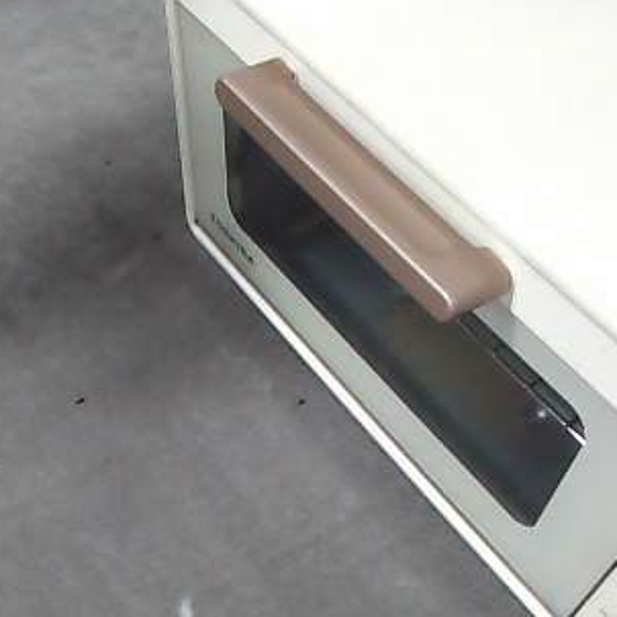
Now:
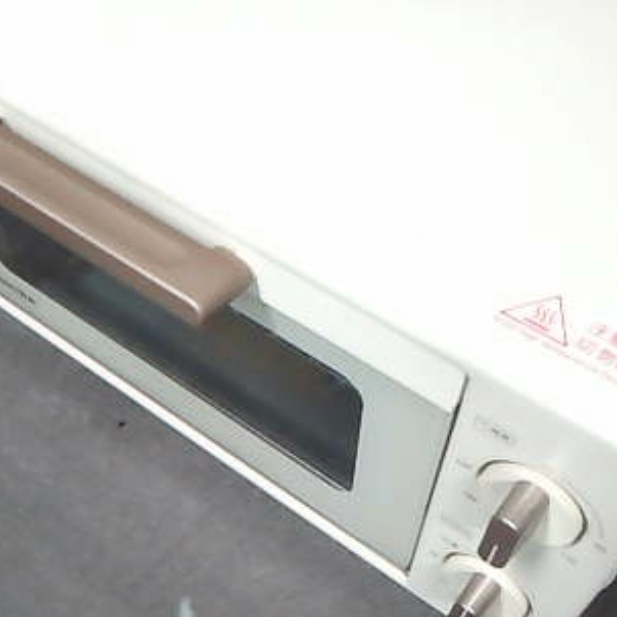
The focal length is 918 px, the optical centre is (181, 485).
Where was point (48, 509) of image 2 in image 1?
[210, 464]
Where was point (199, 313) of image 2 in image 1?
[450, 309]
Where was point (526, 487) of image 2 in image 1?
out of view
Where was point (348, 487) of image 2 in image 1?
[530, 521]
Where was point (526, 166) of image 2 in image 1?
out of view
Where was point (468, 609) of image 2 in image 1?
out of view
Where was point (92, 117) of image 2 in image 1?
[389, 91]
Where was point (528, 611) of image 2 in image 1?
out of view
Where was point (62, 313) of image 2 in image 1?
[278, 279]
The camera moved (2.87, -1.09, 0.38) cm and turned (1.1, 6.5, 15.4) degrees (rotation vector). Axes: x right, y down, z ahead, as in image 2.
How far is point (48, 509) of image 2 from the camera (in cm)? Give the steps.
Same point in image 1: (210, 464)
Lens distortion: small
With the camera's turn undone = (210, 464) rotated by (-1.1, -6.5, -15.4) degrees = (103, 488)
Disparity in x = 103 - 48 = 55 px
Pixels from centre = 103 - 181 = -78 px
Depth = (focal length × move right - pixels from centre × move ahead) / disparity = (918 × 2.87 - (-78) × 0.38) / 55 = (2634.66 - (-29.64)) / 55 = 2664.3 / 55 = 48.4 cm
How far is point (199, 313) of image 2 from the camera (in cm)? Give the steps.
Same point in image 1: (450, 309)
Lens distortion: small
With the camera's turn undone = (450, 309) rotated by (-1.1, -6.5, -15.4) degrees = (289, 281)
Disparity in x = 289 - 199 = 90 px
Pixels from centre = 289 - 181 = 108 px
Depth = (focal length × move right - pixels from centre × move ahead) / disparity = (918 × 2.87 - 108 × 0.38) / 90 = (2634.66 - 41.04) / 90 = 2593.62 / 90 = 28.8 cm
